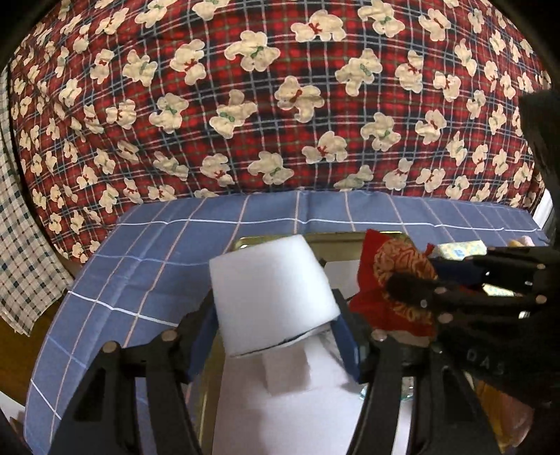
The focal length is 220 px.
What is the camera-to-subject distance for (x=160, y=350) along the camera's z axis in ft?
0.208

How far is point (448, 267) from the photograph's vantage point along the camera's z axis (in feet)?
0.361

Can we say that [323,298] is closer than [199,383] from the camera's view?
Yes

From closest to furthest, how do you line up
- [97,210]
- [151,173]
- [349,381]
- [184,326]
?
[184,326] < [349,381] < [151,173] < [97,210]

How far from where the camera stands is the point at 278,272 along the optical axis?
4.15 inches

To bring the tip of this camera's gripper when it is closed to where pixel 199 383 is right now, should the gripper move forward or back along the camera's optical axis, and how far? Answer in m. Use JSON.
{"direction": "forward", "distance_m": 0.019}

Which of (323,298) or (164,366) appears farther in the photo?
(323,298)

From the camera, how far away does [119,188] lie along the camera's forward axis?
403 mm

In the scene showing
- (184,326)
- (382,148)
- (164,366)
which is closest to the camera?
(164,366)

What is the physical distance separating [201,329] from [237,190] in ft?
1.104

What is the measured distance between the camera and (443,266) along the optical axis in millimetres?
114

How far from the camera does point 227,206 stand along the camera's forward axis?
362 mm

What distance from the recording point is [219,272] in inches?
4.17

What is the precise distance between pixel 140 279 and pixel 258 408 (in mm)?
221

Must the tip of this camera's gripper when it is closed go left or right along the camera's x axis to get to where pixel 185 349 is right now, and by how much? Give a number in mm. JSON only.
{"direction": "left", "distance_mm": 33}

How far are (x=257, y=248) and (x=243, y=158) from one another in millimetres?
264

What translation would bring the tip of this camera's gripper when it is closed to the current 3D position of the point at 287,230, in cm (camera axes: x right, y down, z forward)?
(1.9, -4.7, 17.1)

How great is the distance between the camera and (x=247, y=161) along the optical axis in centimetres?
33.9

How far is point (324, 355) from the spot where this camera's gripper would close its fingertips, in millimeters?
83

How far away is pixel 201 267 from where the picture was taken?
0.259m

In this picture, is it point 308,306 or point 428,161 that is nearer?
point 308,306

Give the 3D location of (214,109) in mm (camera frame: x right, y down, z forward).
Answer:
(-89, -196, 272)

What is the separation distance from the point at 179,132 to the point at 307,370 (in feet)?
1.208

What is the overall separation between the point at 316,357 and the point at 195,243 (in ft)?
0.727

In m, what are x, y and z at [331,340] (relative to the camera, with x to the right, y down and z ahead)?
(0.051, 0.090, 0.170)

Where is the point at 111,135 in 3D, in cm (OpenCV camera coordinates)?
(-31.5, -20.0, 28.8)

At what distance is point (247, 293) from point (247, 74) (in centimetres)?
29.0
